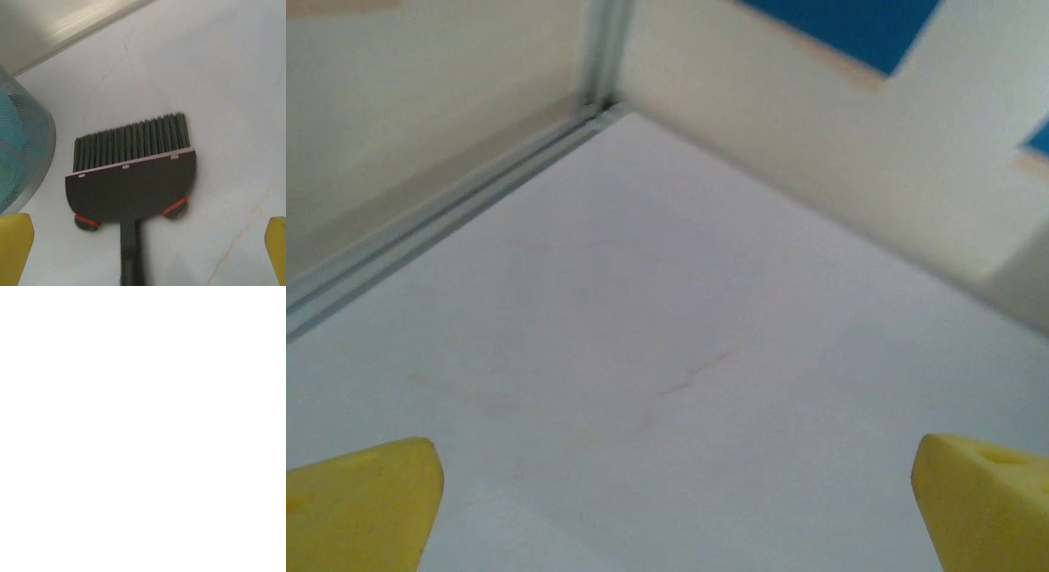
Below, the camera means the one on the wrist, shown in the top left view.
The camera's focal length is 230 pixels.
How far off is the brush at pixel (x=132, y=184) from whoever took this picture?
[A] 9.5 centimetres
[B] 24.6 centimetres
[C] 15.3 centimetres
[D] 5.9 centimetres
[B]
Could you estimate how far pixel (x=20, y=18) is from the camera?
[A] 41.3 centimetres
[B] 65.7 centimetres
[A]
Straight-line distance, the brush at pixel (x=132, y=184) to pixel (x=234, y=200)?
[A] 20.1 centimetres
[B] 10.2 centimetres
[B]
How far apart are pixel (x=127, y=46) and pixel (x=241, y=264) in real space, point to point?
[A] 34.2 centimetres
[B] 23.7 centimetres
[A]
Estimate the camera's range to pixel (x=127, y=46).
[A] 83.9 centimetres
[B] 38.6 centimetres
[B]
depth of pixel (x=127, y=136)
[A] 108.4 centimetres
[B] 55.8 centimetres
[C] 28.7 centimetres
[D] 210.8 centimetres
[C]
